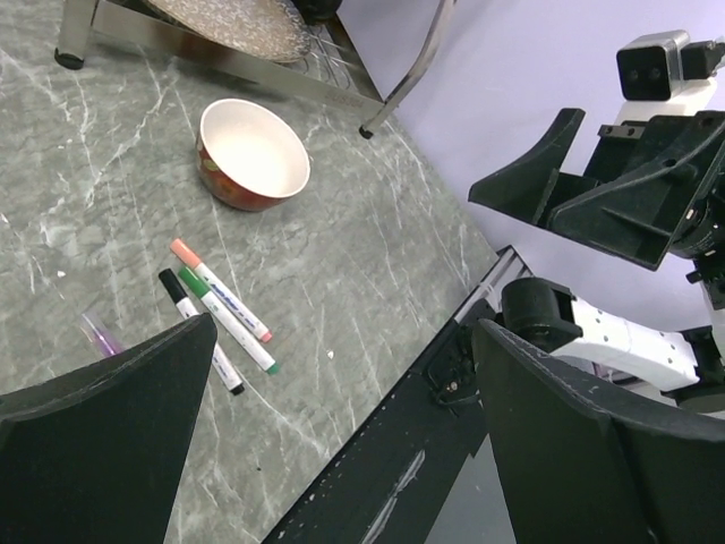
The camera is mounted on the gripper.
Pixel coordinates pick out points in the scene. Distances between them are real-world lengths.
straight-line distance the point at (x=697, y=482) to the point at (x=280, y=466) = 0.361m
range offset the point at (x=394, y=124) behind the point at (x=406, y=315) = 0.199m
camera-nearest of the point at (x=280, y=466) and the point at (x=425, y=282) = the point at (x=280, y=466)
